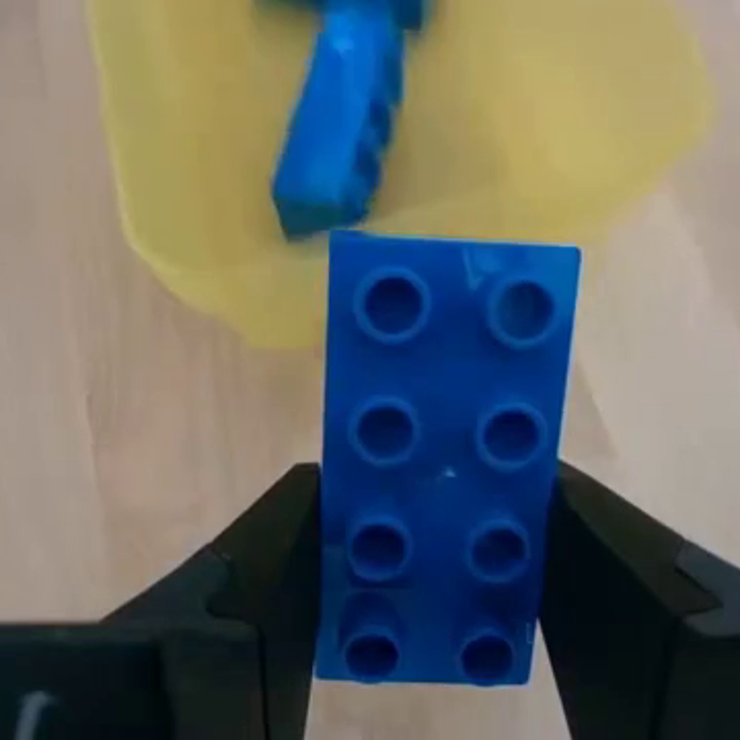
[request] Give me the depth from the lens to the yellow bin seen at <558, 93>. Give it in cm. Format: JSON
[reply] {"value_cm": 21.7}
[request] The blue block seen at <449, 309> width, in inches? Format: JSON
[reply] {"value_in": 1.2}
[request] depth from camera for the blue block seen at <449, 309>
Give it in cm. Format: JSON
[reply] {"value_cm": 8.2}
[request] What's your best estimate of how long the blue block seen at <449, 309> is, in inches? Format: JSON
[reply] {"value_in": 2.3}
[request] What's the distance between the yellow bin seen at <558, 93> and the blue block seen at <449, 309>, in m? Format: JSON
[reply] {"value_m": 0.169}
